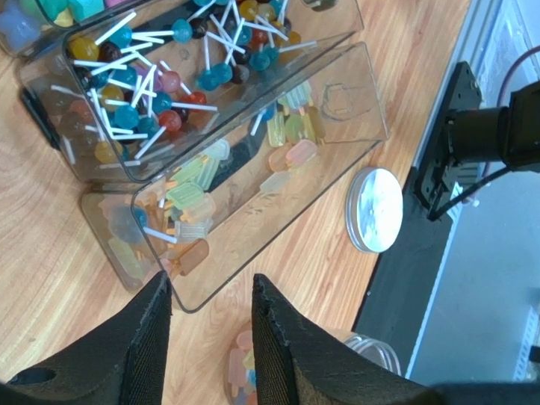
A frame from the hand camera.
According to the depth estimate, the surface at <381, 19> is 0.522 m from the camera.
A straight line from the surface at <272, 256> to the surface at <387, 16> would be 0.295 m long.
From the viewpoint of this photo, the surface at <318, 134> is 0.424 m away.
